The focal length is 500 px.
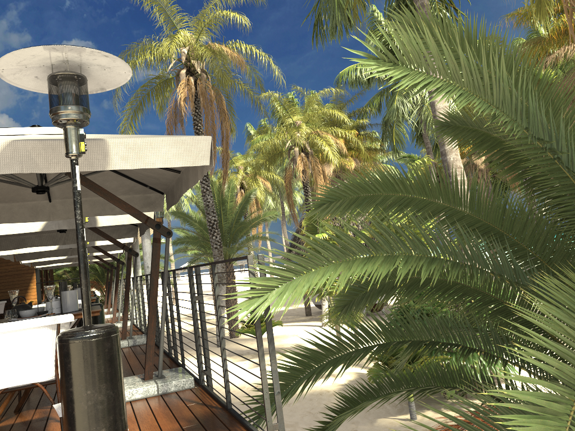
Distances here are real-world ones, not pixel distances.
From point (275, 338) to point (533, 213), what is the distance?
15.7 m

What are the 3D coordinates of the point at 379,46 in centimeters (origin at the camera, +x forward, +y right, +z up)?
(217, 40, 69)

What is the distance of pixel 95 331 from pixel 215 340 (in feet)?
57.0

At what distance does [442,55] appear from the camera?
335cm

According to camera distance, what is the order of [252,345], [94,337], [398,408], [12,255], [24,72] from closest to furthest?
[94,337], [24,72], [398,408], [12,255], [252,345]

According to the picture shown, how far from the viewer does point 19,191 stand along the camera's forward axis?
495 centimetres

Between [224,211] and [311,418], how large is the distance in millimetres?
11473

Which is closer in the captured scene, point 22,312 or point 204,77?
point 22,312

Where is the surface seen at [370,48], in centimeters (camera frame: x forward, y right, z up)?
(210, 35, 67)

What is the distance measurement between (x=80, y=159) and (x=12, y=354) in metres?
1.23

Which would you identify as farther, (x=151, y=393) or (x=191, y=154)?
(x=151, y=393)

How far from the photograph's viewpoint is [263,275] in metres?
2.64

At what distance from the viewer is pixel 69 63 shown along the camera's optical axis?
2797mm

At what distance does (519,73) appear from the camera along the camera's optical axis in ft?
10.6

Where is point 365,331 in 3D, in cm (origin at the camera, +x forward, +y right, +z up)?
(322, 50, -81)

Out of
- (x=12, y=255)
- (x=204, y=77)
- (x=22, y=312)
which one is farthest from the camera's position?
(x=204, y=77)

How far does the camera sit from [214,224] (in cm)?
1791

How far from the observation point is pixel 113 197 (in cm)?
434

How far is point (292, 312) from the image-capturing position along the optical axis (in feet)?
88.6

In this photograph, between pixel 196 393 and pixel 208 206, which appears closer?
pixel 196 393

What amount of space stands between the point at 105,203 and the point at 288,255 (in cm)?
347

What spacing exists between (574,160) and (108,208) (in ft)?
14.7

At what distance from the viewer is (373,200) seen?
382 centimetres
